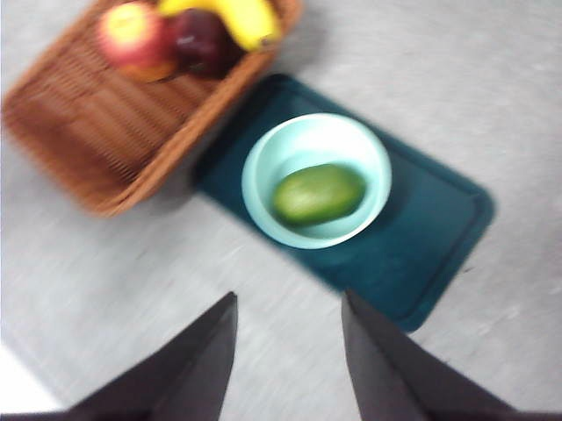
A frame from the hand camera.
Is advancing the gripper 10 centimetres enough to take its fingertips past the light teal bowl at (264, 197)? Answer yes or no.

No.

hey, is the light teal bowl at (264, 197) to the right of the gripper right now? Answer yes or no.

No.

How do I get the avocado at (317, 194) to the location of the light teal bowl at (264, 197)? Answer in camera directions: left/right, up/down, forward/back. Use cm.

4.6 centimetres left, 0.2 centimetres down, 2.5 centimetres forward.

